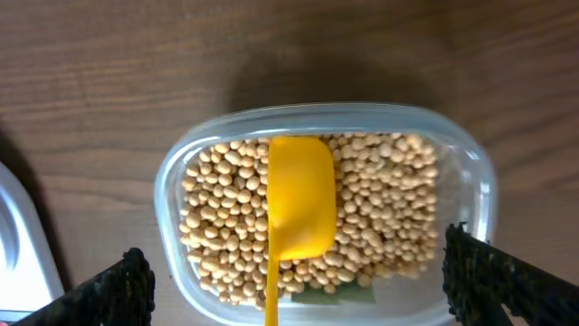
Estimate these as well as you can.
- how much further forward from the fingertips to the scoop
[inches] Format: JSON
- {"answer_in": 1.7}
